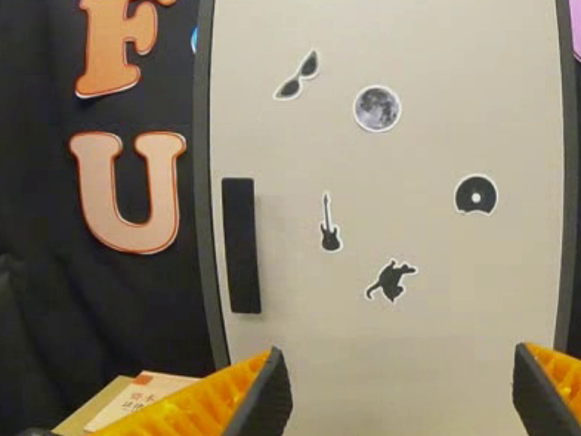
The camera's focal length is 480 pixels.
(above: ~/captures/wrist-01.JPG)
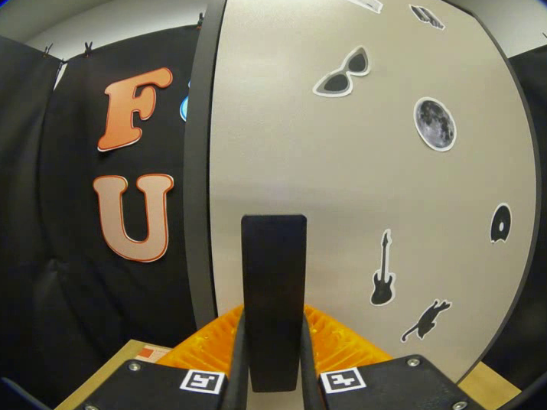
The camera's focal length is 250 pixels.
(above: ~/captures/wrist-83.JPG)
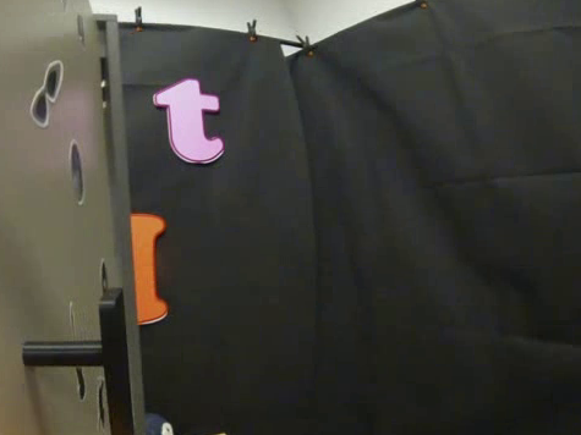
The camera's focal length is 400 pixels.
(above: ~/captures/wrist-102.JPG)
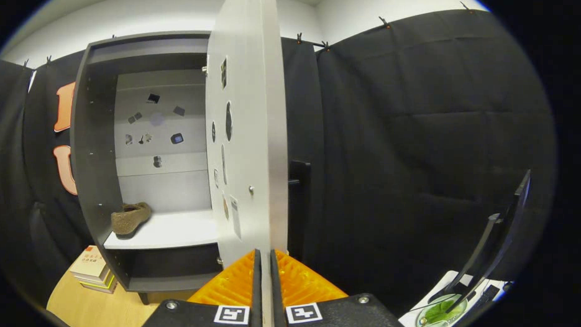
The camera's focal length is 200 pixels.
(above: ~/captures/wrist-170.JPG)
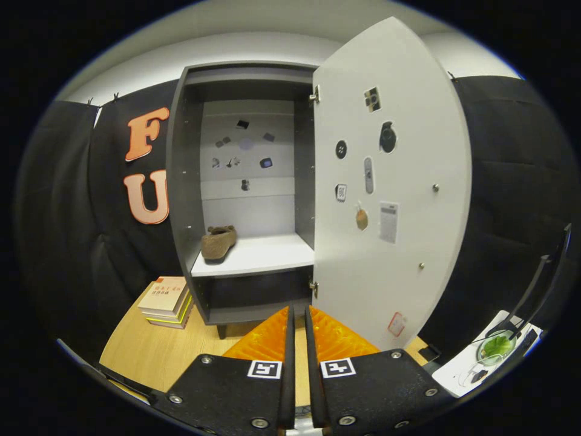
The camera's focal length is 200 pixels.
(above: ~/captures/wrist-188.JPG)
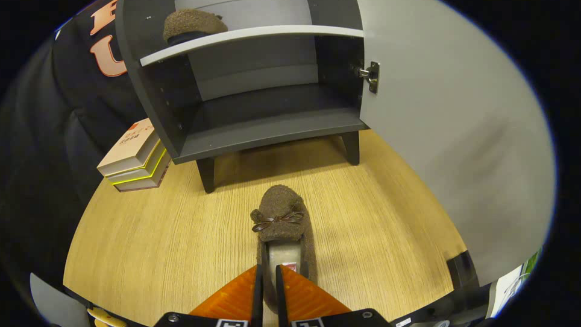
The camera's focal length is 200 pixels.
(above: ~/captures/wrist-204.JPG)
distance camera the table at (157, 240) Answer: The table at (157, 240) has a depth from the camera of 29.0 cm.
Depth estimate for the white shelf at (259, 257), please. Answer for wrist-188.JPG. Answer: The depth at the white shelf at (259, 257) is 54.5 cm.
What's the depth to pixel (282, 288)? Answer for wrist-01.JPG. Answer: The camera sees pixel (282, 288) at a depth of 46.9 cm.
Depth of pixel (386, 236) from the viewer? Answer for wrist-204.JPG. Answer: From the lens, pixel (386, 236) is about 27.9 cm away.
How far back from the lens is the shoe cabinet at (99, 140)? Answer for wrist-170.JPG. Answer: The camera sees the shoe cabinet at (99, 140) at a depth of 40.5 cm.
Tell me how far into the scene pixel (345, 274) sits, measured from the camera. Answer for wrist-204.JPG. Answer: The distance from the camera to pixel (345, 274) is 23.5 cm.
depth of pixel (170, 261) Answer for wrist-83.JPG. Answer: In camera coordinates, pixel (170, 261) has a depth of 72.4 cm.
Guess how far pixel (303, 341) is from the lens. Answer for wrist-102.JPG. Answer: Seen from the camera, pixel (303, 341) lies at a depth of 104.2 cm.
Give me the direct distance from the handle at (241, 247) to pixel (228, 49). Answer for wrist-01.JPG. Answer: Between the handle at (241, 247) and pixel (228, 49), the distance is 21.2 cm.
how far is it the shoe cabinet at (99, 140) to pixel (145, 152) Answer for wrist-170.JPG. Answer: The shoe cabinet at (99, 140) and pixel (145, 152) sit about 20.9 cm from each other.
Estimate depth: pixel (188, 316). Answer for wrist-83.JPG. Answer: The depth of pixel (188, 316) is 73.7 cm.
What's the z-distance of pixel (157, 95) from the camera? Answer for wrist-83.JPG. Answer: The estimated depth of pixel (157, 95) from the camera is 69.0 cm.
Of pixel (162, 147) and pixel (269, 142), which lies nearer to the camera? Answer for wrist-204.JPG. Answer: Looking at pixel (162, 147) and pixel (269, 142), the camera sits closer to pixel (269, 142).
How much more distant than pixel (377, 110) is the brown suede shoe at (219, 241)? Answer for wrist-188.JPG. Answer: The front-to-back separation from pixel (377, 110) back to the brown suede shoe at (219, 241) is 25.4 cm.
